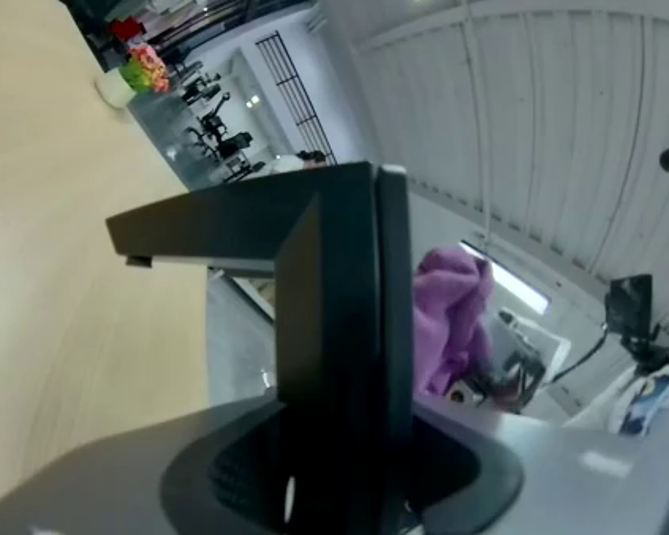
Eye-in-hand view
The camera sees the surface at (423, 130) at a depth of 240.0 cm.
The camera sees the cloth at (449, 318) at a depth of 15.3 cm.
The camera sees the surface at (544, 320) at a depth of 212.6 cm.
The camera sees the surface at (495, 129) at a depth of 160.3 cm.
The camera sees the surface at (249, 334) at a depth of 246.5 cm.
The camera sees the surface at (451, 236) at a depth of 308.2 cm.
